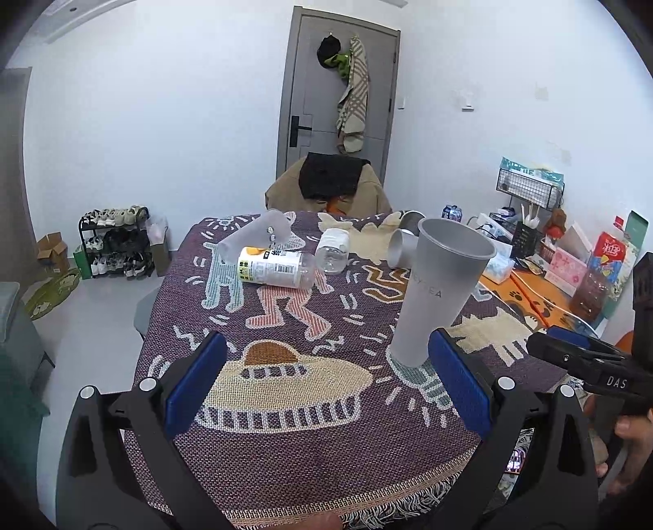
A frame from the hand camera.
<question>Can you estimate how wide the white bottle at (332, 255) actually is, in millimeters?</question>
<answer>The true width of the white bottle at (332, 255) is 61 mm.</answer>
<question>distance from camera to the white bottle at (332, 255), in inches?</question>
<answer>The distance between the lens and the white bottle at (332, 255) is 18.7 in.</answer>
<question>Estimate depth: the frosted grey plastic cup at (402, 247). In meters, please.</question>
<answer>From the lens, the frosted grey plastic cup at (402, 247) is about 0.490 m away.</answer>
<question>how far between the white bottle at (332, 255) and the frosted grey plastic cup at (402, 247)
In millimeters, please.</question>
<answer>The white bottle at (332, 255) and the frosted grey plastic cup at (402, 247) are 144 mm apart.</answer>
